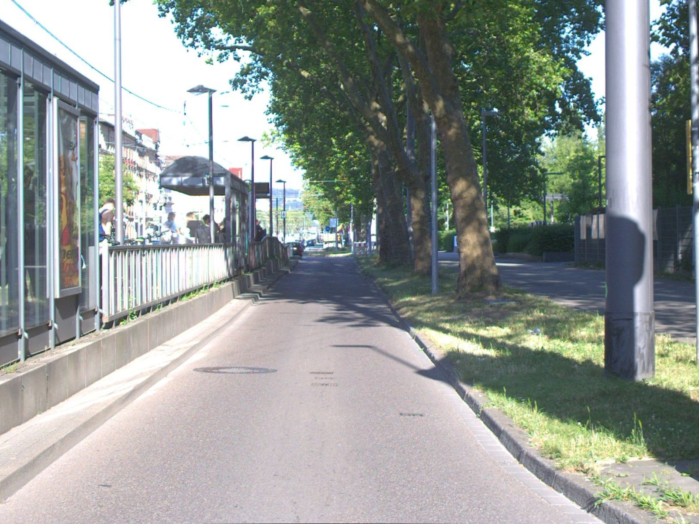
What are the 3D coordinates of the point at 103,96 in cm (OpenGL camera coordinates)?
(-270, 181, -1639)

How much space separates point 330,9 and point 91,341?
1301 inches

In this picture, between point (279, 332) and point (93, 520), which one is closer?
point (93, 520)

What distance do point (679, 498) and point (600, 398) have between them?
5.63m

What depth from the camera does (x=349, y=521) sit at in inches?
331

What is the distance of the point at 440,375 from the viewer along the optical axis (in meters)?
18.3

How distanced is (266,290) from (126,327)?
73.2 feet

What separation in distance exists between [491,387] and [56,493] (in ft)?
23.4

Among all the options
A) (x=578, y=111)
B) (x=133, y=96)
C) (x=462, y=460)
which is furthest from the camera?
(x=578, y=111)

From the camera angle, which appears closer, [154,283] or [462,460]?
[462,460]

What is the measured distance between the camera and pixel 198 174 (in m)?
38.7

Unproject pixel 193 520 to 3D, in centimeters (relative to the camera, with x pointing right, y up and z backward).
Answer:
(-87, -143, -834)

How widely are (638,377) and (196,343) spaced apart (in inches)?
312

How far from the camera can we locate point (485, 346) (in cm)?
2118

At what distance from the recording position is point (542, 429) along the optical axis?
12081 millimetres

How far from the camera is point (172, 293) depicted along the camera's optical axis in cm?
2188

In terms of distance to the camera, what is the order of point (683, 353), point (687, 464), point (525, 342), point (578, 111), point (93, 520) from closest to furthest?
1. point (93, 520)
2. point (687, 464)
3. point (683, 353)
4. point (525, 342)
5. point (578, 111)

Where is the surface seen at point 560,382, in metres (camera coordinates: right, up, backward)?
(2.25, -1.28, -16.01)

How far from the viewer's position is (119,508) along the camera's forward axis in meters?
8.75

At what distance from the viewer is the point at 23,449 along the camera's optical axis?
1014 cm

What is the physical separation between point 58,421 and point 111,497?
2.89m

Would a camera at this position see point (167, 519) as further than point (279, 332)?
No

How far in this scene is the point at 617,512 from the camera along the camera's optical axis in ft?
27.9
